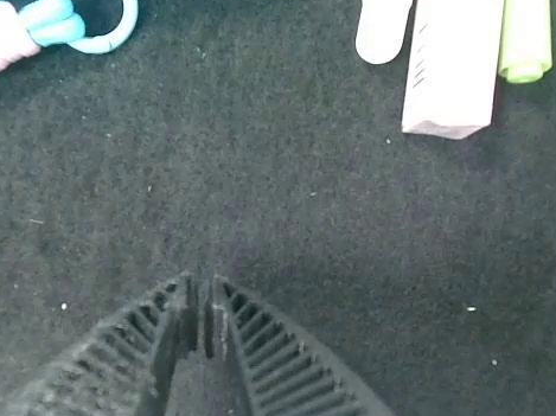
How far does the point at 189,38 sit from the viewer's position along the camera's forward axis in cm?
14.1

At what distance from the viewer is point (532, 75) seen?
14.1cm

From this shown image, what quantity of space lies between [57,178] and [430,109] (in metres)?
0.10

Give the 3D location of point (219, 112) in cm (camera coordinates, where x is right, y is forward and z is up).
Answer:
(-1.5, 14.0, 2.5)

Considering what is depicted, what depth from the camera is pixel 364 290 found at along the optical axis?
138mm

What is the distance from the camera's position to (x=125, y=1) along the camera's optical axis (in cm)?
14.0

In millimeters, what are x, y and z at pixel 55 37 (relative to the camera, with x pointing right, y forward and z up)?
(-58, 137, 44)

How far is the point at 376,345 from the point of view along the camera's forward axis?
0.14 metres

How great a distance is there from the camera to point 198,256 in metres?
0.14

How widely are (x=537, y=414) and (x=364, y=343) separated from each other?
0.04 metres

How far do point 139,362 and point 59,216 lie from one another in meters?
0.06

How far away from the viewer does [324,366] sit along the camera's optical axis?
9.8 cm

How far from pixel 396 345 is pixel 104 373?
0.07 meters

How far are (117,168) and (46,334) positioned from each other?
0.05 meters

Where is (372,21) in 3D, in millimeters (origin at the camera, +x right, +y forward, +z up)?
(24, 141, 48)

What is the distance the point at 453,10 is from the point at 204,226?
79mm

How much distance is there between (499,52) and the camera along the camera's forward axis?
141 millimetres

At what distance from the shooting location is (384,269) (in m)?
0.14
